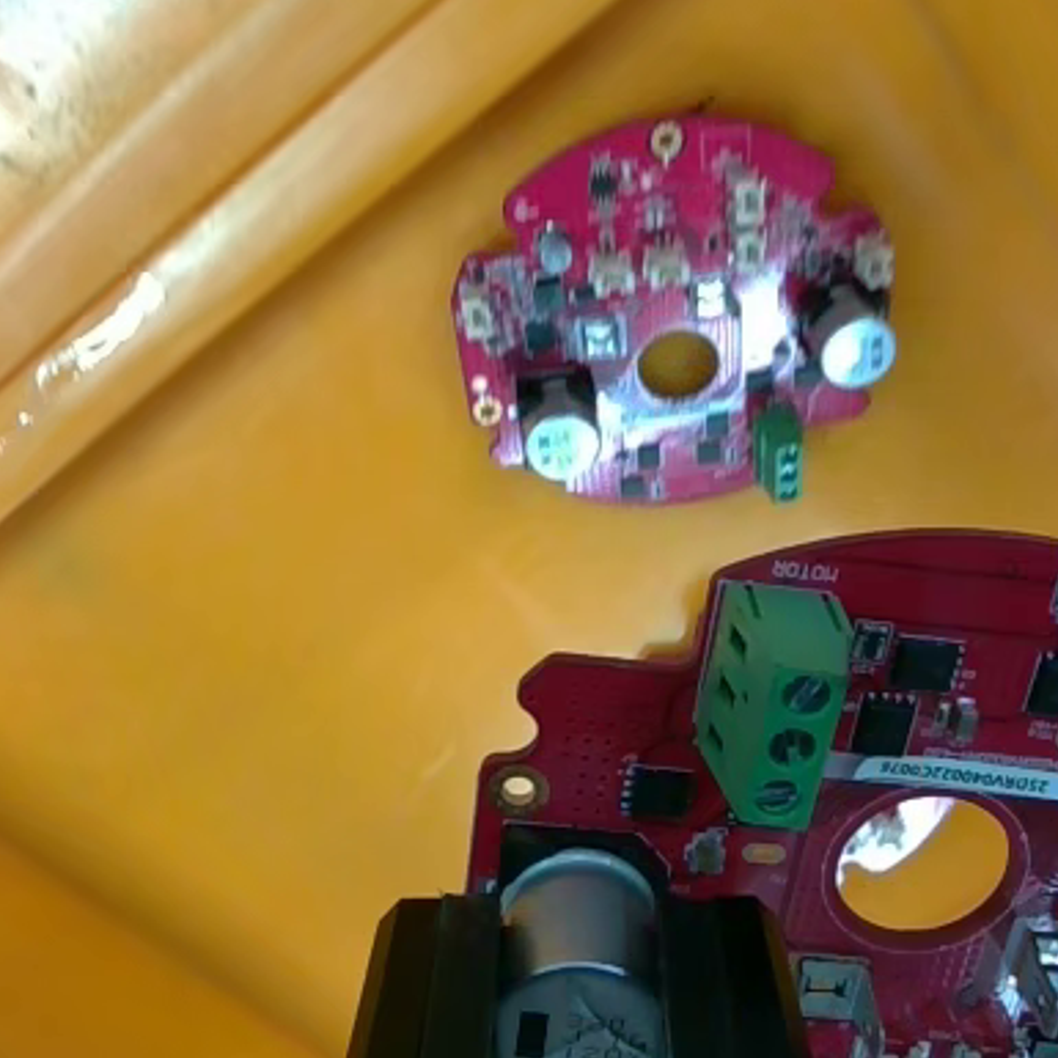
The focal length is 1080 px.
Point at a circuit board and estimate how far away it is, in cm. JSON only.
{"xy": [649, 311], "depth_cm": 22.4}
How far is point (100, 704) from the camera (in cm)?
26.7
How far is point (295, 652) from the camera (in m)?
0.26
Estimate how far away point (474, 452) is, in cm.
24.5
